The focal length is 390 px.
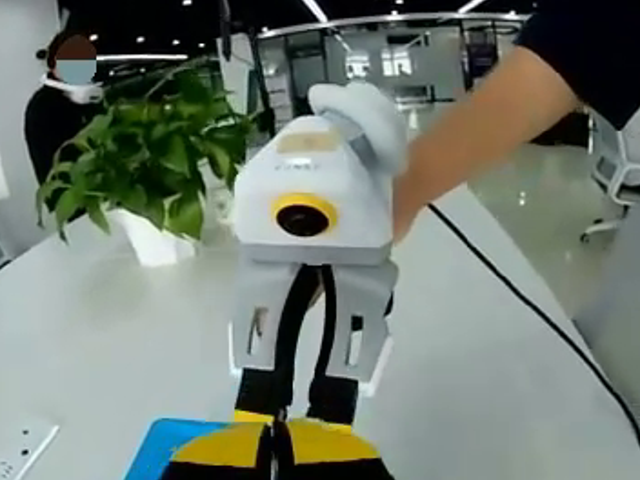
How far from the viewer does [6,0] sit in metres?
1.892

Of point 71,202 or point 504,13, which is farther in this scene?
point 504,13

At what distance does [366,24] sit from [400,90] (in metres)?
1.171

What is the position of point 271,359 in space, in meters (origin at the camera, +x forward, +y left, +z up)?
(0.179, 0.023, -0.058)

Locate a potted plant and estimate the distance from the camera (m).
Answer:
(146, 166), 0.541 m

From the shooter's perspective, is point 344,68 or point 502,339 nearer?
point 502,339

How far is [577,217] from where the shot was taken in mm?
2483

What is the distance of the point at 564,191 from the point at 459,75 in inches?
127.71

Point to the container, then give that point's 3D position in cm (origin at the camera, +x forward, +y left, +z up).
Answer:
(157, 455), at (24.6, 12.3, -17.0)

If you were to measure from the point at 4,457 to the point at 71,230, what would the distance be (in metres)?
0.897

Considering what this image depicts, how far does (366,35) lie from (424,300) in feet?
19.442

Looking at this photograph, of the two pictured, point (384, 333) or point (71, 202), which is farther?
point (71, 202)

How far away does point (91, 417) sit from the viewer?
0.324m

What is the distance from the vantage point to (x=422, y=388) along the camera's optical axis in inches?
13.40

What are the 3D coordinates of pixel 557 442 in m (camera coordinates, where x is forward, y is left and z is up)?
(0.248, -0.209, -0.167)

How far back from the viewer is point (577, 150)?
4.430 metres

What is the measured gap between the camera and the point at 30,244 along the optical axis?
2367 millimetres

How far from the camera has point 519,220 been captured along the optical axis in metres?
2.571

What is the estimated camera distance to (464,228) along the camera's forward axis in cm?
66.2
